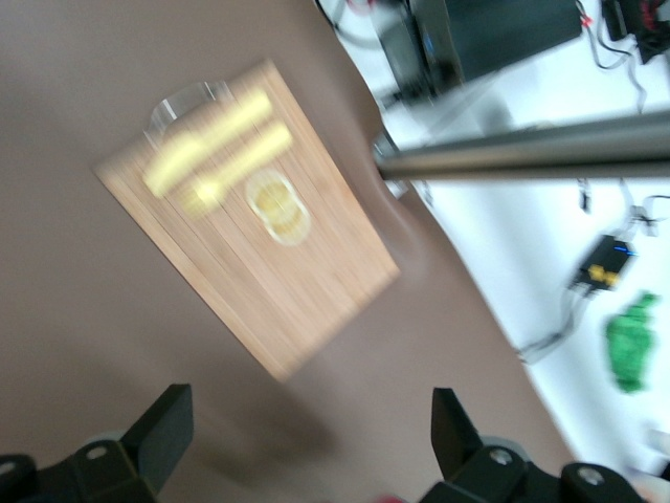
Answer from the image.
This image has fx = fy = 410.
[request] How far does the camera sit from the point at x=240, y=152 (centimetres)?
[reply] I'd estimate 48.2 cm.
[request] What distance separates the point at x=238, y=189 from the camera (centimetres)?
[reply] I'd say 48.6 cm.
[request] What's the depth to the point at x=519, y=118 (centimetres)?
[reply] About 70.8 cm from the camera.
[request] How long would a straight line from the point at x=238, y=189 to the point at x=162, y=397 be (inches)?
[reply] About 14.6 in.
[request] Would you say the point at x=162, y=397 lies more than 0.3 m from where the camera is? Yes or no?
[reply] no
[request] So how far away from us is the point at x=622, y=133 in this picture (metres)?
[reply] Somewhere near 0.243 m.
